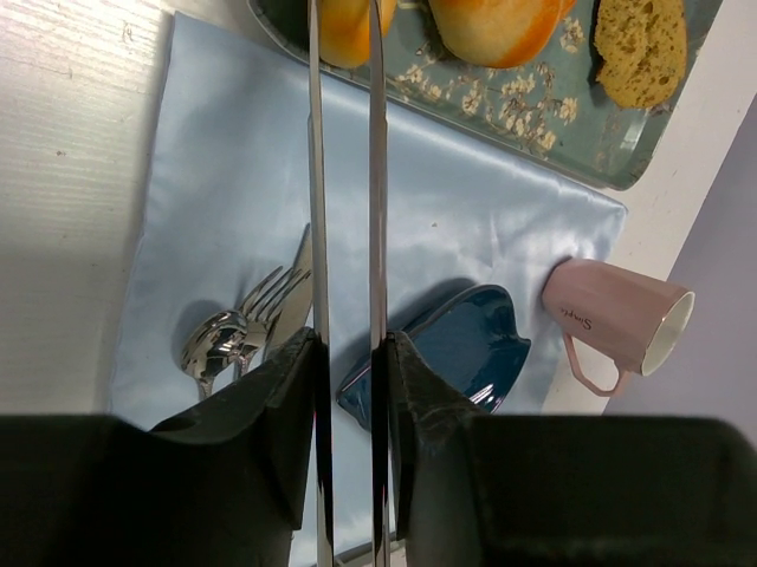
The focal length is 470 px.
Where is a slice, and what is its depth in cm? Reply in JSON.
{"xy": [640, 38], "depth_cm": 33.7}
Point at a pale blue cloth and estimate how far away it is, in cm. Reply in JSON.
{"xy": [479, 215], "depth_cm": 34.7}
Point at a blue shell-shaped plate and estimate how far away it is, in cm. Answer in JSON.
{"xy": [466, 339], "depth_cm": 37.7}
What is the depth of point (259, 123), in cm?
21.1
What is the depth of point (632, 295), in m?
0.397
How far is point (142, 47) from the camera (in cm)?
17.5
